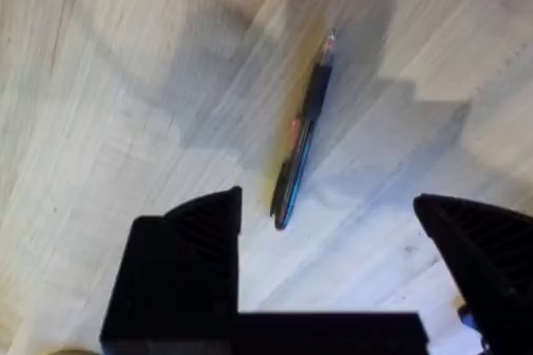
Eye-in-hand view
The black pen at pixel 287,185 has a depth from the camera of 27.1 centimeters.
